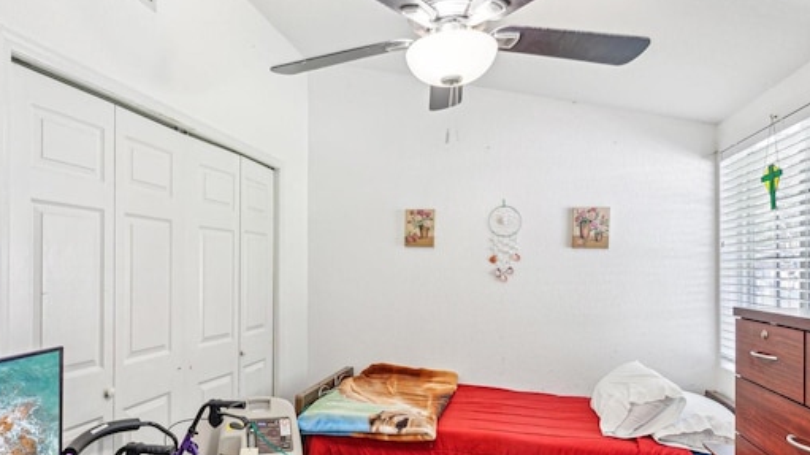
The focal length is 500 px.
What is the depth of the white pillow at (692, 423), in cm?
240.0
